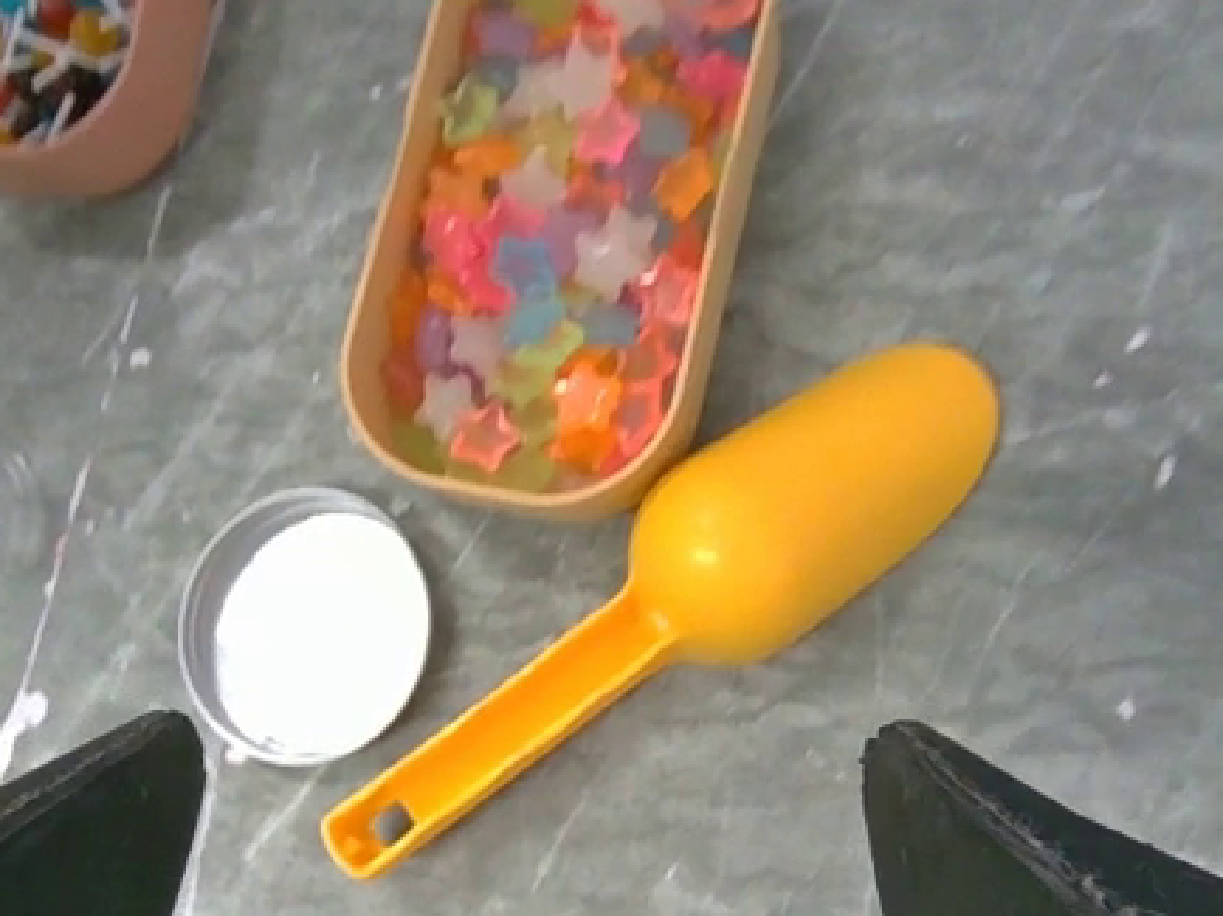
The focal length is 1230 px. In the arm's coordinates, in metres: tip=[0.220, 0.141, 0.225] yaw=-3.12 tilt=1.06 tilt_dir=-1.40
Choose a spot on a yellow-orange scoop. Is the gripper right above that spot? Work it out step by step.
Yellow-orange scoop: at (815, 494)
Where the gripper would land: (750, 771)
Offset right in the image ~ 0.024 m
Offset up in the image ~ 0.073 m
Image right, in the arm's axes = (cos(yaw), sin(yaw)) = (cos(-3.12), sin(-3.12)) = (-1.000, -0.022)
Image up, in the arm's axes = (-sin(yaw), cos(yaw)) = (0.022, -1.000)
Move = offset right * image right + offset up * image up = 0.024 * (-1.000, -0.022) + 0.073 * (0.022, -1.000) = (-0.022, -0.074) m
Goal = tip + move = (0.220, 0.141) + (-0.022, -0.074) = (0.198, 0.067) m
Distance to move = sqrt((-0.022)**2 + (-0.074)**2) = 0.077 m
Lined up (within 0.02 m)? 0.077 >= 0.02, so no
